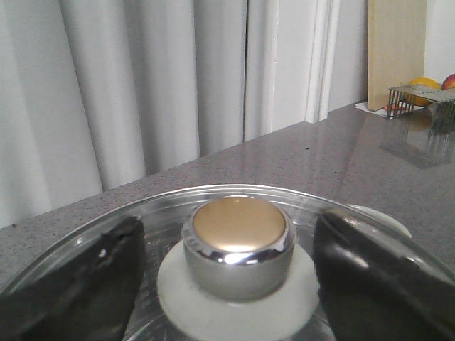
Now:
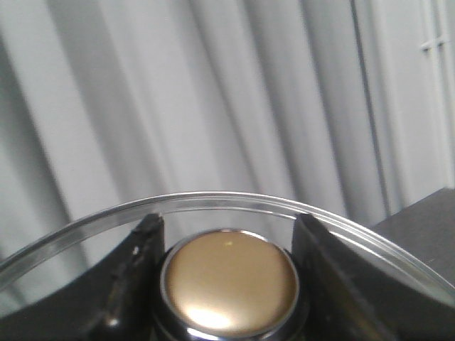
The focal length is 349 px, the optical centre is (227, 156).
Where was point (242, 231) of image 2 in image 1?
moved
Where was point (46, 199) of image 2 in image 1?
out of view
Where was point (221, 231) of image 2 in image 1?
moved
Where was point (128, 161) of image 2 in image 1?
out of view
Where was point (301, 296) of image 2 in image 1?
on the gripper
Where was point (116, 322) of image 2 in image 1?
on the gripper
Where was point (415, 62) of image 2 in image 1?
out of view
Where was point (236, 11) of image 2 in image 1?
out of view
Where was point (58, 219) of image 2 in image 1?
out of view
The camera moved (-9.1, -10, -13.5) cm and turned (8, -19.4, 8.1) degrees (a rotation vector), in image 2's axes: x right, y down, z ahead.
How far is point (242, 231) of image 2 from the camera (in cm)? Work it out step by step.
In image 1: it moved, so can't triangulate
Depth ≈ 10.6 cm
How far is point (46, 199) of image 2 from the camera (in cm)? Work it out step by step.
In image 1: out of view, so can't triangulate
Depth ≈ 52.6 cm
